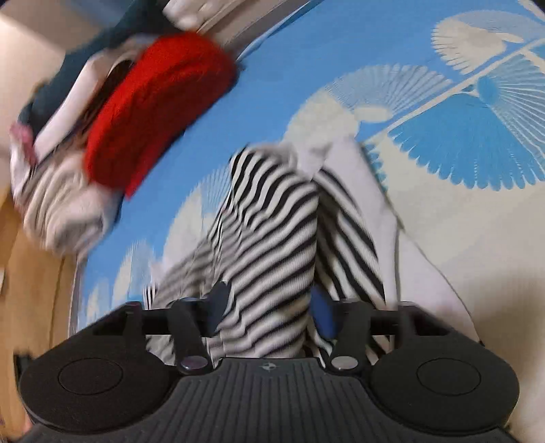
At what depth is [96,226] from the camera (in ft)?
2.779

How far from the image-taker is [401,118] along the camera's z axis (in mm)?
271

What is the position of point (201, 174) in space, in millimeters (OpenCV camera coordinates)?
(-148, -119, 531)

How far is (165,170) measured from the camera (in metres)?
0.691

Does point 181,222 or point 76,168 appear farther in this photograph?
point 76,168

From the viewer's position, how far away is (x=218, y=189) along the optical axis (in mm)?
465

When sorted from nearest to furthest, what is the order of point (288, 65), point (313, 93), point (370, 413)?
point (370, 413) < point (313, 93) < point (288, 65)

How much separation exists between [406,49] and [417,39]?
39 mm

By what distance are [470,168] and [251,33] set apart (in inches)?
36.40

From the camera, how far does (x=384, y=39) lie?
0.339m

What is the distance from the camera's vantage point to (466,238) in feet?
0.601

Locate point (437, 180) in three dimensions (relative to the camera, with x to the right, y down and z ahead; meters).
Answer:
(0.172, -0.050, 0.220)

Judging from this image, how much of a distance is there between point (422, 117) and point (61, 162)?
1.088m

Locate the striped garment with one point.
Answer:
(273, 222)

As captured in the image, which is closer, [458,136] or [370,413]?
[370,413]

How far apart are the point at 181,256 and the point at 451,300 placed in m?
0.433

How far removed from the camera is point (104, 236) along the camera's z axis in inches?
34.49

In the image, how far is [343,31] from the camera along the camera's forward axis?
424 mm
